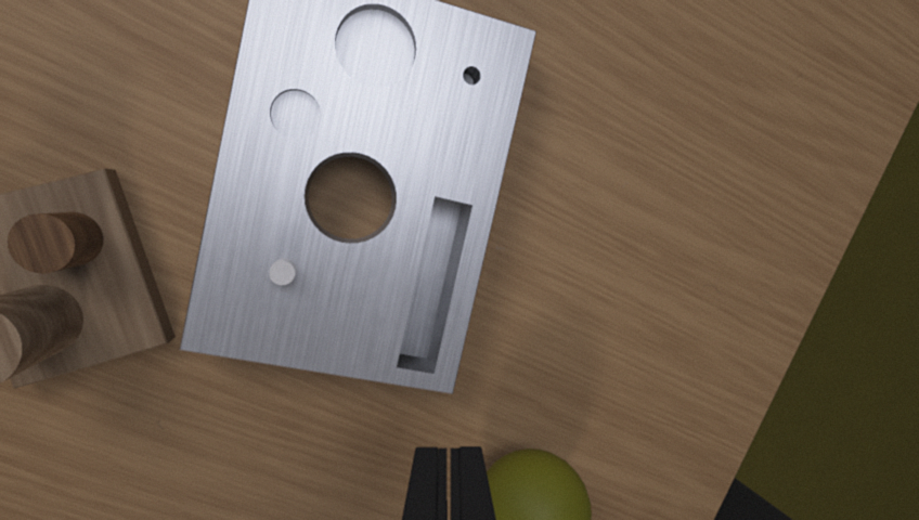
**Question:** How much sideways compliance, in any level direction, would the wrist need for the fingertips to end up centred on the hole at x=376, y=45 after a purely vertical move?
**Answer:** 0.12 m

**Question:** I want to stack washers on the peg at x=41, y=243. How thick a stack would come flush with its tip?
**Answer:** 0.02 m

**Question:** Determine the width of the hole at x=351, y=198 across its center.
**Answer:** 0.03 m

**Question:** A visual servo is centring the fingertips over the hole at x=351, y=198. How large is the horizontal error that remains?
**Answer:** 0.07 m

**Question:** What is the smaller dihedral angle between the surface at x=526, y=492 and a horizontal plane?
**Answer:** 50 degrees

